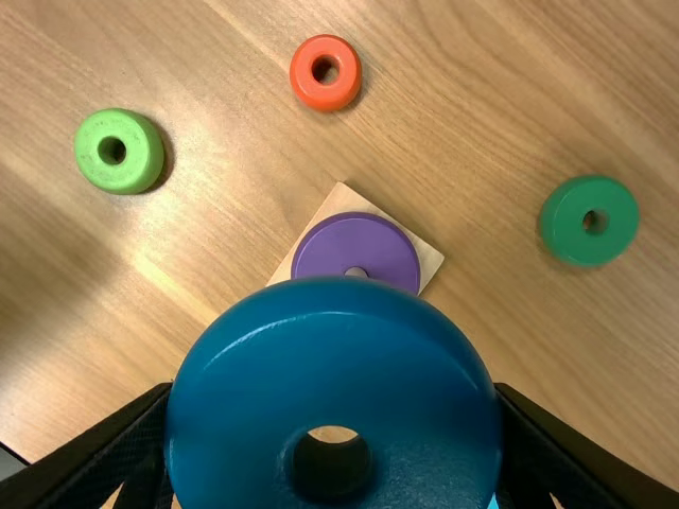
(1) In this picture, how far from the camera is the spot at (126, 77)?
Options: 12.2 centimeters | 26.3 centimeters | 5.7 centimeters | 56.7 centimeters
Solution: 26.3 centimeters
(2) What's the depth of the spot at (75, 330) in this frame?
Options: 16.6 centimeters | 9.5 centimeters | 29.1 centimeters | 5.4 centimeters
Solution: 29.1 centimeters
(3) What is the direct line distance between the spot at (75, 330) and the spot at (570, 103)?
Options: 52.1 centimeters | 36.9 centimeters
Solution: 36.9 centimeters
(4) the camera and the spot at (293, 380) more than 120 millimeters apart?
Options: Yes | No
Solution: No
